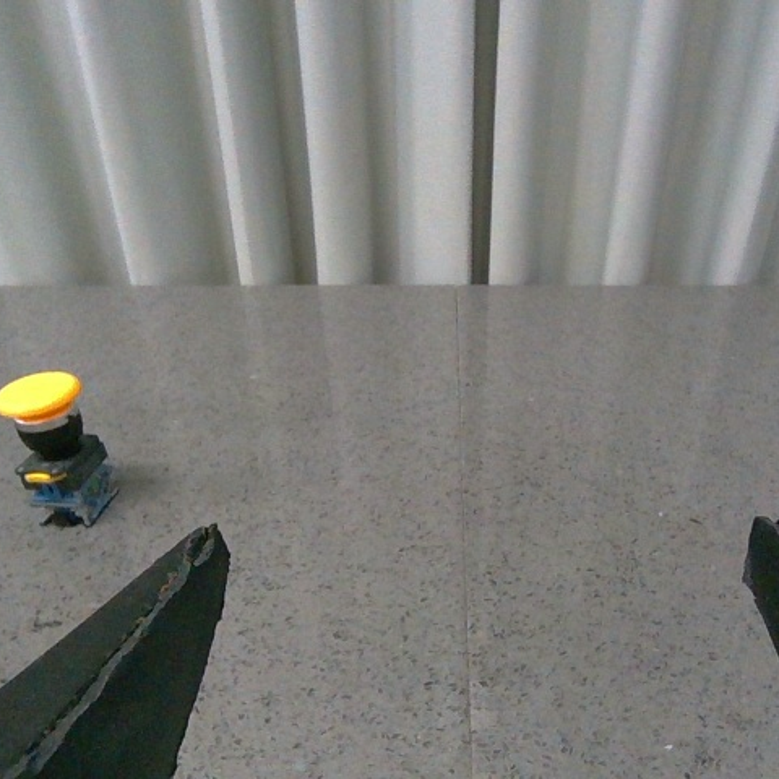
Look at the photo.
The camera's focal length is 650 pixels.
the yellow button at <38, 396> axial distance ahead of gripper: 20.0 cm
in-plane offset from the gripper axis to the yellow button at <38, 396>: Left by 19.7 cm, down by 9.0 cm
